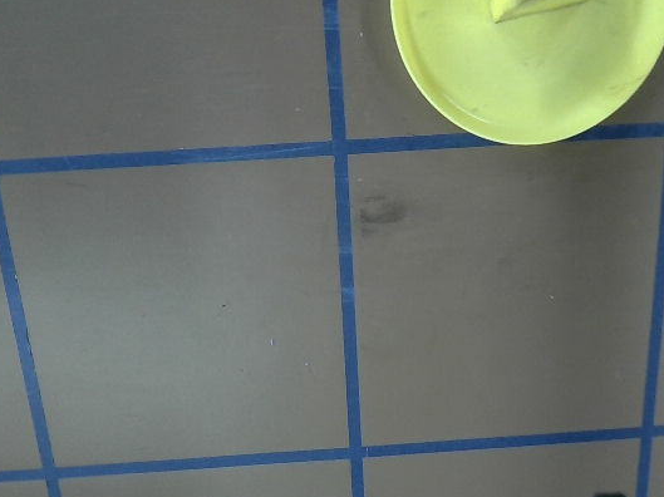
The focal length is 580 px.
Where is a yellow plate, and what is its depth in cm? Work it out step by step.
Location: (537, 78)
Edges: (408, 69), (650, 69)
Size in the image = 650 − 408 = 242 px
Actual size ≈ 16.2 cm
Depth = focal length × actual size / size in the image = 580 × 16.2 / 242 = 38.8 cm
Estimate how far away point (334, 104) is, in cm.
40.2
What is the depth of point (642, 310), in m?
0.453
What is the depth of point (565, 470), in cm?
48.8
